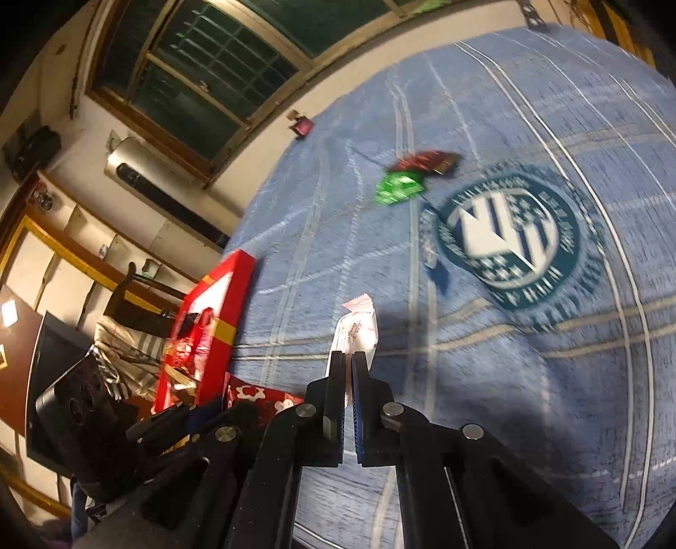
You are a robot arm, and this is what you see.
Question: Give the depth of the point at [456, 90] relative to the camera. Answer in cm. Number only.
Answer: 23.1

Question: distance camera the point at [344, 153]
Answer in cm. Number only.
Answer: 32.2

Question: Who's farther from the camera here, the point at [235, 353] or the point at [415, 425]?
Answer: point at [235, 353]

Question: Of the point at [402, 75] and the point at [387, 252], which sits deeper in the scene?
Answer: point at [402, 75]

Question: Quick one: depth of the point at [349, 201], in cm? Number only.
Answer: 29.3

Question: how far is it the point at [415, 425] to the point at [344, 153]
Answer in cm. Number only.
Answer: 34.2

